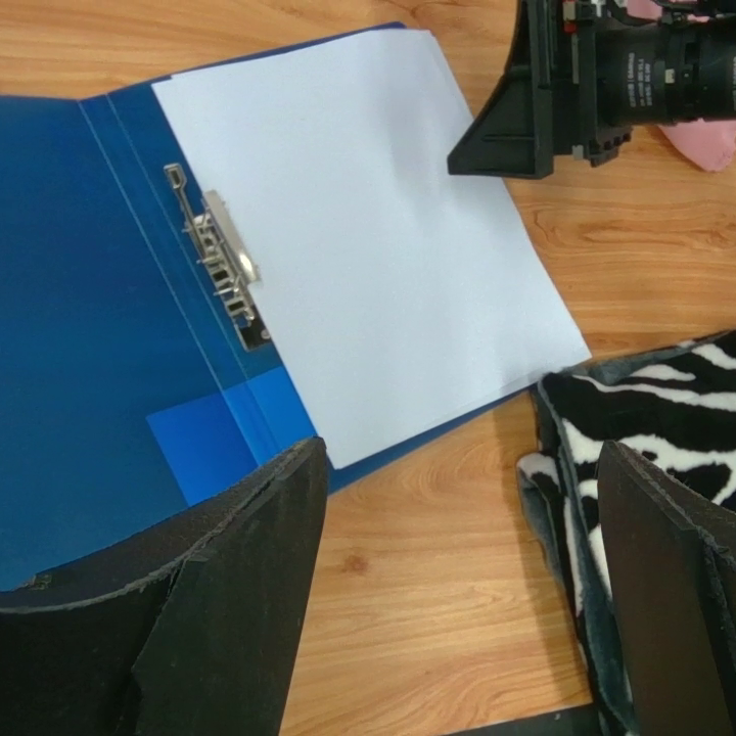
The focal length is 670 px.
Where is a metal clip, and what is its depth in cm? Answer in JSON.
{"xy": [222, 254], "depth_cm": 45.4}
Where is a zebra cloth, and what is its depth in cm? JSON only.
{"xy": [689, 402], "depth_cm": 49.7}
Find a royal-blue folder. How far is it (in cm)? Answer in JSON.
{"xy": [44, 402], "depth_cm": 40.1}
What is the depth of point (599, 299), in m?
0.546
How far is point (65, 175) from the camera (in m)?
0.433
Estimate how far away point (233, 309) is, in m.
0.448
